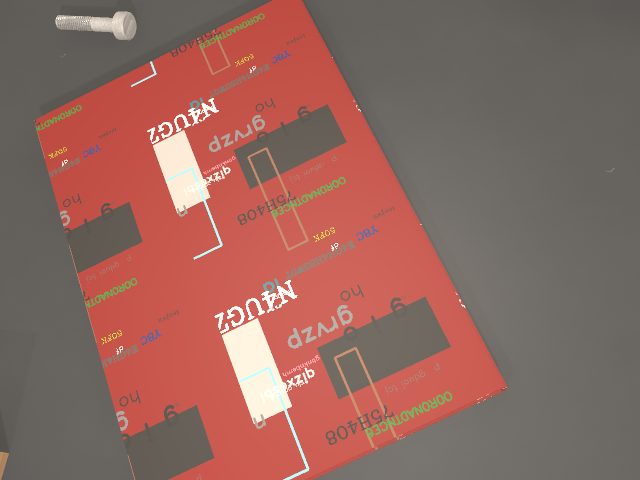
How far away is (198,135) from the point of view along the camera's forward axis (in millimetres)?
358

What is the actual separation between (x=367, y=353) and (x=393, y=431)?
3.3 centimetres

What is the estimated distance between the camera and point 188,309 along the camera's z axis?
1.067 ft

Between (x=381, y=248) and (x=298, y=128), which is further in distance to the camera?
(x=298, y=128)

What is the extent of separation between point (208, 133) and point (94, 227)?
0.238 feet

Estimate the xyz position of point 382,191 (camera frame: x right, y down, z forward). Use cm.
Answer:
(2.8, -2.2, 32.5)

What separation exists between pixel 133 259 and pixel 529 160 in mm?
190

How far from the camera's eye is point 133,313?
1.085ft

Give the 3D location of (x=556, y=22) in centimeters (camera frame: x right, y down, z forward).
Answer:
(11.4, -10.5, 34.8)

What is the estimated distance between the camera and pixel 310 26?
367 mm

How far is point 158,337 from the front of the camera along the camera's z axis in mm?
324

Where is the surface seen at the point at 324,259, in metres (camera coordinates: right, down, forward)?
(0.002, 0.009, 0.319)

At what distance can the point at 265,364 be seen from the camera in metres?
0.31

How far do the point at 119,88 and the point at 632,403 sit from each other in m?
0.29

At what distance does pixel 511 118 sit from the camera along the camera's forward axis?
0.34 m

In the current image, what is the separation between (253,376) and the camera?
30.7 cm

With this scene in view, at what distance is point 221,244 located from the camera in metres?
0.33

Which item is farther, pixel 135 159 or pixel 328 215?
pixel 135 159

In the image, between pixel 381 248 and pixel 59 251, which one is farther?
pixel 59 251

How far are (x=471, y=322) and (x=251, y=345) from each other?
0.09 metres

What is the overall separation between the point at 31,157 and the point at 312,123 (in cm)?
15.9
